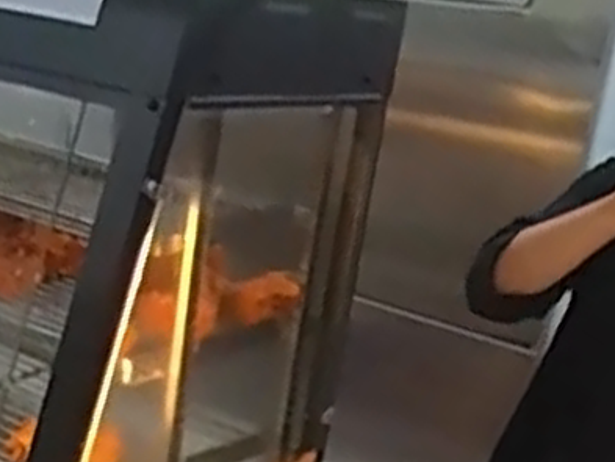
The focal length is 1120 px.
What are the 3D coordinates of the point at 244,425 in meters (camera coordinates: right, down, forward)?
(-0.063, 0.197, 1.114)

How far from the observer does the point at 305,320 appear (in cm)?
114.9

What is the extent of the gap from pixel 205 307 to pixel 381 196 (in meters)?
1.36

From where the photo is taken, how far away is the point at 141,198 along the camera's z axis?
87.2 cm

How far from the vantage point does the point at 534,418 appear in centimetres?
141.9

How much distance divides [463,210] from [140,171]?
1.61 metres

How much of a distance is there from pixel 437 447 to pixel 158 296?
1.84 metres

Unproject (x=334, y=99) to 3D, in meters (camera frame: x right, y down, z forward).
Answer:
(0.023, -0.121, 1.078)

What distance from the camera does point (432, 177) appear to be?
2376 mm

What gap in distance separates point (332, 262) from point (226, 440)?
214 millimetres

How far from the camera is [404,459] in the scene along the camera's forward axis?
2717 mm

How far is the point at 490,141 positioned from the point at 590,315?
103.0 centimetres

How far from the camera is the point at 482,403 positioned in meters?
2.65

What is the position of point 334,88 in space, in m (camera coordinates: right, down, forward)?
(0.023, -0.131, 1.074)

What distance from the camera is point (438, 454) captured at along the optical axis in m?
2.69

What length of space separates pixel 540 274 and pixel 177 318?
487 millimetres

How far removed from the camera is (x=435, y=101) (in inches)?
90.39

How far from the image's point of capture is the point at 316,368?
1.18 meters
